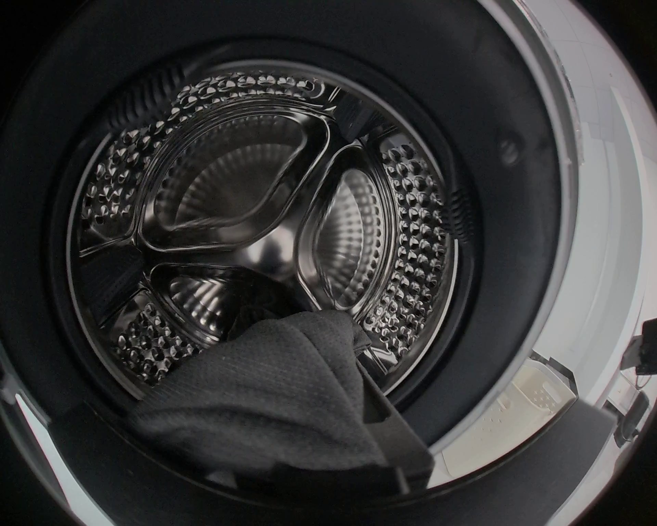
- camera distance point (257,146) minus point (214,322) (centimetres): -4
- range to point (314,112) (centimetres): 25
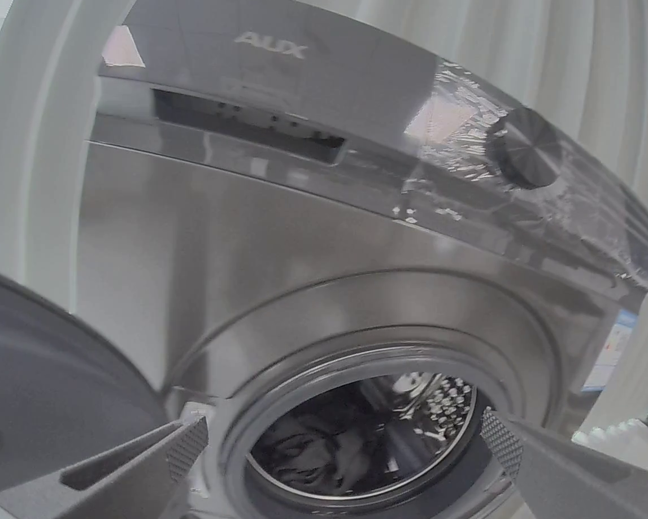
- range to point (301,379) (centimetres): 21
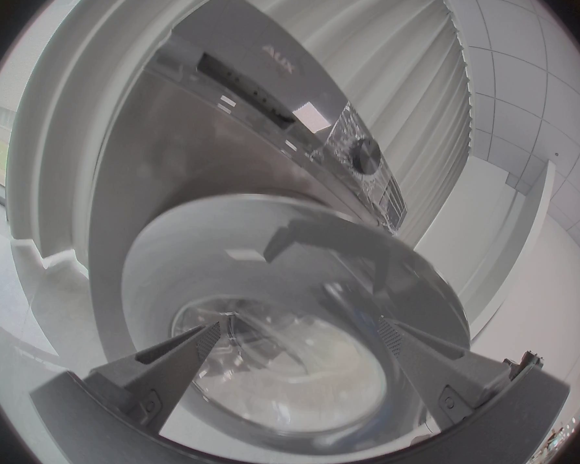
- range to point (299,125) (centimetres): 17
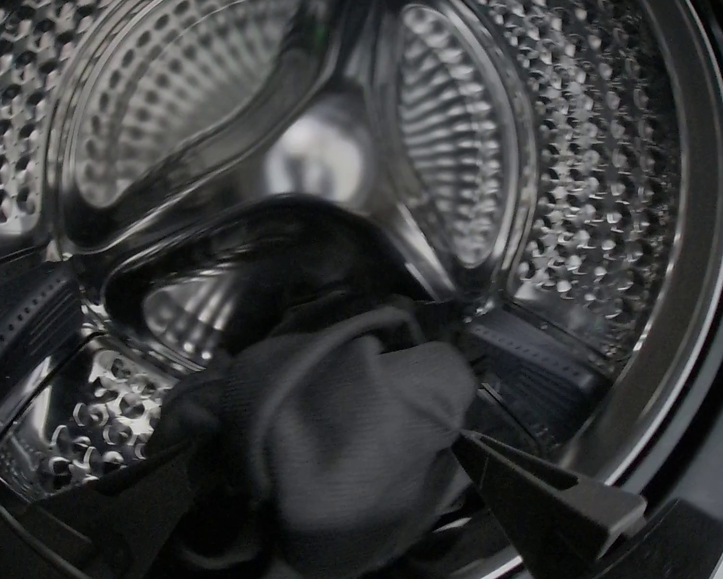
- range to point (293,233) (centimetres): 18
